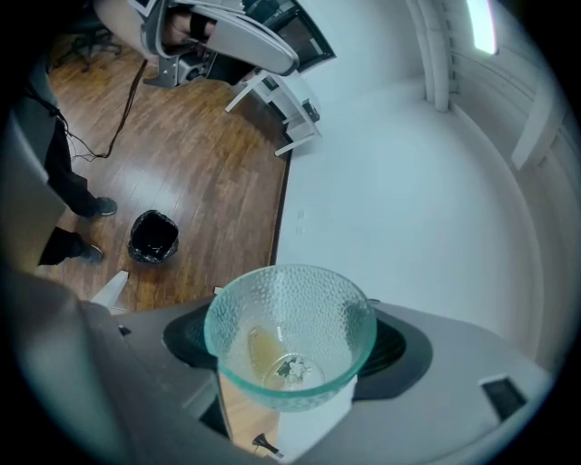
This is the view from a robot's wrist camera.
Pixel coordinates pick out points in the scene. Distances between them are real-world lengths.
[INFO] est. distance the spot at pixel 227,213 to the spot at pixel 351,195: 121cm.
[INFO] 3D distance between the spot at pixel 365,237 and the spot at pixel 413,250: 40cm.
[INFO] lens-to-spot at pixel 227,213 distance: 122cm.
